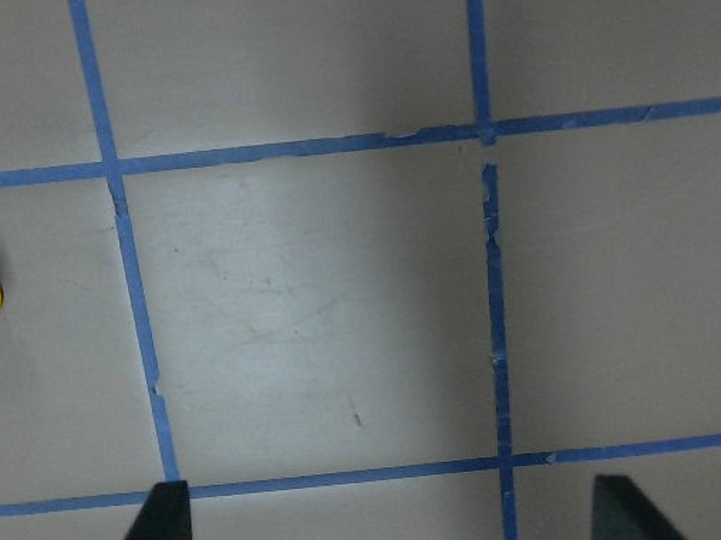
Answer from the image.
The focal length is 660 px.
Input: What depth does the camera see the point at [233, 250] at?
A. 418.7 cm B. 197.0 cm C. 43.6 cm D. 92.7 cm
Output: C
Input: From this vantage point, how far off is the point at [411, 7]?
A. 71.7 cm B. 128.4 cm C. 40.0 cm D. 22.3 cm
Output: C
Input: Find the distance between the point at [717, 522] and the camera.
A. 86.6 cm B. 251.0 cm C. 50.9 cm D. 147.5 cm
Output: C
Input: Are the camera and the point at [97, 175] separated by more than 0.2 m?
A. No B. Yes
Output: B
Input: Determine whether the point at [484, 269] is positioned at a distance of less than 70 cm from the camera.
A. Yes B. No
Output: A
